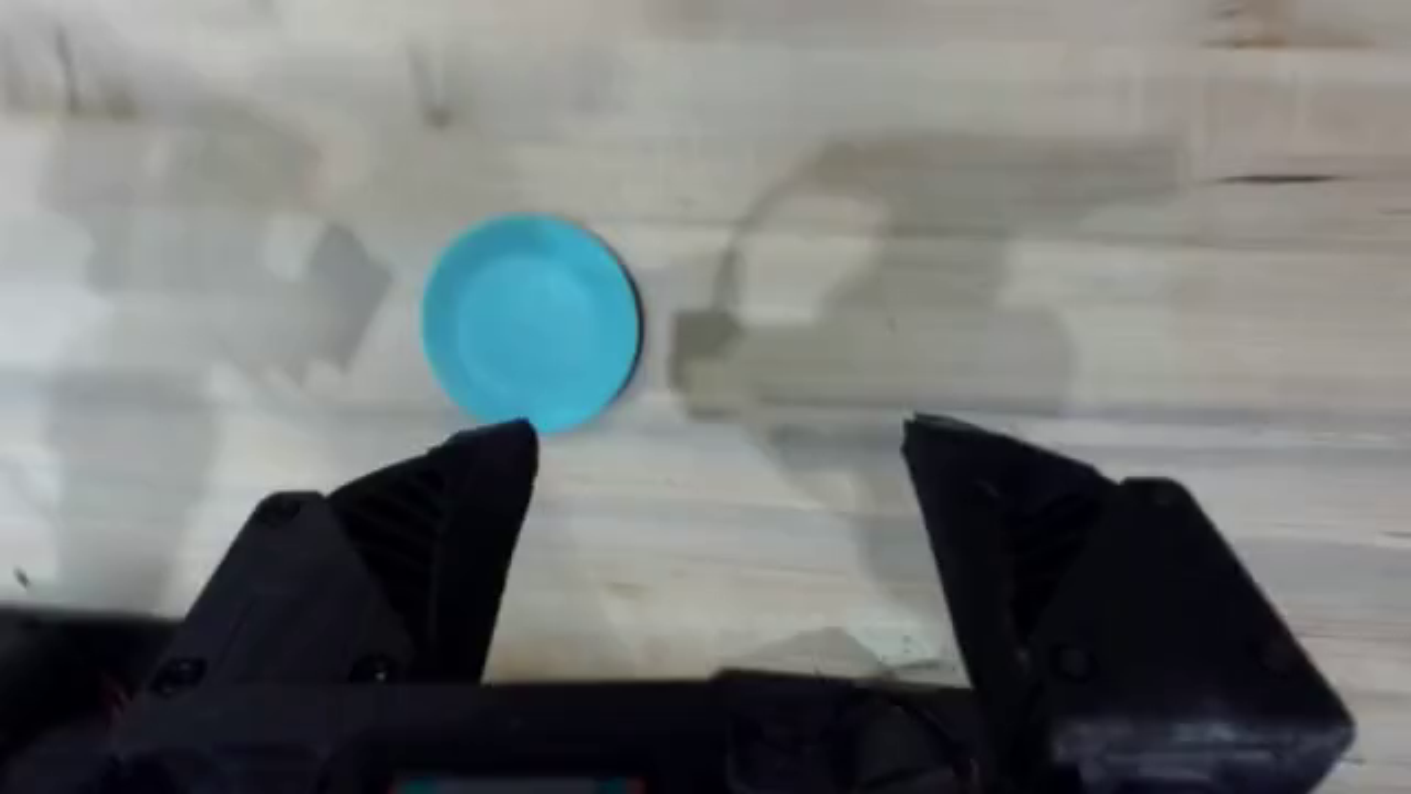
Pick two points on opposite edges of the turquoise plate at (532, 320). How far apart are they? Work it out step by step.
Real size ≈ 11.7 cm
Opposite edges: (422, 323), (642, 323)
Size in the image = 642 - 422 = 220 px
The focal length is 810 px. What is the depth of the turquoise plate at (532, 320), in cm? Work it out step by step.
Distance from the camera = focal length * real size / size in the image = 810 * 11.7 / 220 = 43.1 cm
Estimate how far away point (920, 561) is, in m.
0.429
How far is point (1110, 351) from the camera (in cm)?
40.0
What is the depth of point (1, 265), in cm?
44.4
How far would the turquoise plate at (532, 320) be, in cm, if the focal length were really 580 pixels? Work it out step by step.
Distance from the camera = focal length * real size / size in the image = 580 * 11.7 / 220 = 30.8 cm
